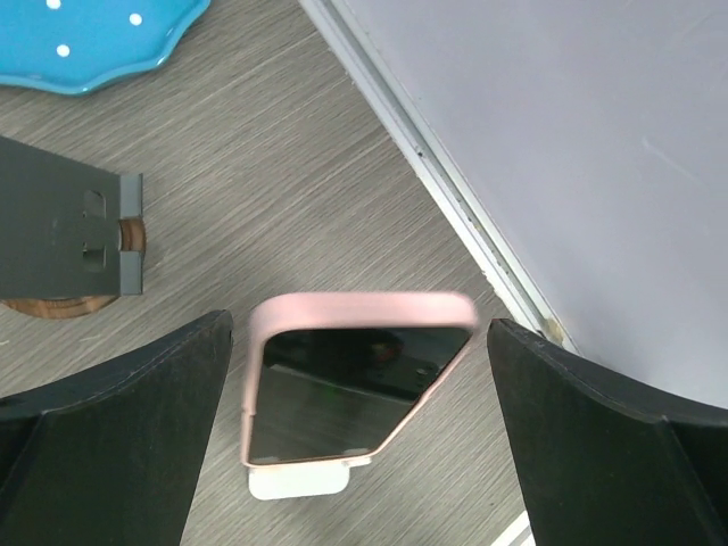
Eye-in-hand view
the blue dotted plate at 61,46 left or right of hand = left
the white stand at 302,478 left or right of hand = left
jaw tips to the blue dotted plate at 61,46 forward along the gripper's axis (centimetres) = 19.1
